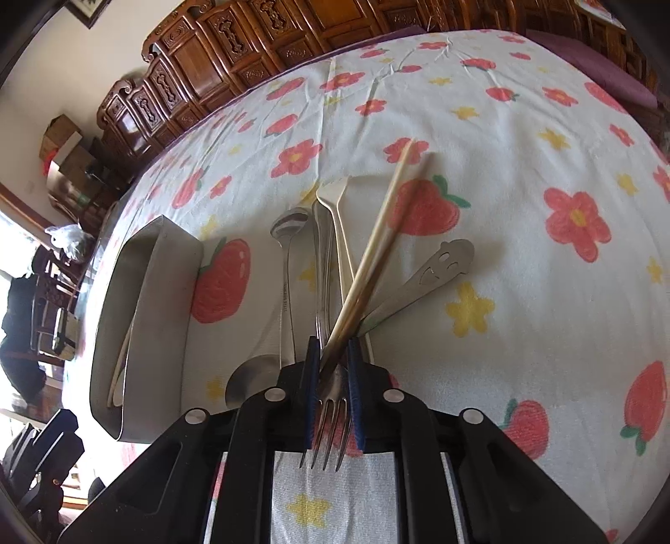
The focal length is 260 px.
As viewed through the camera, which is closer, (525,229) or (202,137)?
(525,229)

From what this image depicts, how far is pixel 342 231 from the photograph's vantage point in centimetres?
16.5

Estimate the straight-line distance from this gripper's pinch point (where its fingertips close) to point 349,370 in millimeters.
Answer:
31

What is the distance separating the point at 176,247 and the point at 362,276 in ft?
0.55

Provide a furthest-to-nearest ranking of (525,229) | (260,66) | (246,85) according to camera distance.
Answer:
(246,85)
(260,66)
(525,229)

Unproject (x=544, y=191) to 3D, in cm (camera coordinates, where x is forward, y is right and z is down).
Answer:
(11.7, 13.6, -5.9)

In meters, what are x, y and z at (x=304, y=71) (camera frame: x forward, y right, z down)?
(0.372, -0.056, -0.407)

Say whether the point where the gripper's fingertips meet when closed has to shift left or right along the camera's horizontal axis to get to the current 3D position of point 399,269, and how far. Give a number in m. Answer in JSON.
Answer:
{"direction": "right", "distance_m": 0.035}

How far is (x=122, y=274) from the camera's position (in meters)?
0.23

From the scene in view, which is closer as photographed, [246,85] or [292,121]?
[292,121]

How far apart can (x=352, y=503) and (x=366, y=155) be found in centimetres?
23.8

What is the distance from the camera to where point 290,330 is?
0.506 ft

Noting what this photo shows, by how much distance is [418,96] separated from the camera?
0.20 meters

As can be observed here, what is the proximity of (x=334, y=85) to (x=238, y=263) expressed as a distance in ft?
0.93

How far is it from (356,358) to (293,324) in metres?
0.06

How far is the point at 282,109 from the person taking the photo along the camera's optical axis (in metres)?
0.31

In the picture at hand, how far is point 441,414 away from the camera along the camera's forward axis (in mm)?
72

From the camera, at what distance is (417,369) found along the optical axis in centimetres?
11.6

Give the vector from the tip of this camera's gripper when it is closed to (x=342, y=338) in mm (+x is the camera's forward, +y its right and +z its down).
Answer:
(1, 3, -8)

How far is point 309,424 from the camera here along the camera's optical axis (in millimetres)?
70

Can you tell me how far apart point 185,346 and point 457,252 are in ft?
0.71

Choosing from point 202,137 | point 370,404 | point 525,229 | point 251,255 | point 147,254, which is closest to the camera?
point 370,404

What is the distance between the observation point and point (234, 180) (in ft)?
0.87

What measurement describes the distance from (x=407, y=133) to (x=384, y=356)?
176mm

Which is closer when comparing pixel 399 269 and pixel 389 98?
pixel 399 269

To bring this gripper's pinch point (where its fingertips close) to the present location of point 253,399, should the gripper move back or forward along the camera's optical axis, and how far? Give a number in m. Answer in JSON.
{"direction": "back", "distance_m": 0.055}

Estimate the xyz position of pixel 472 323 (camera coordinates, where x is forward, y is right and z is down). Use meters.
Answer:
(0.113, 0.068, 0.020)
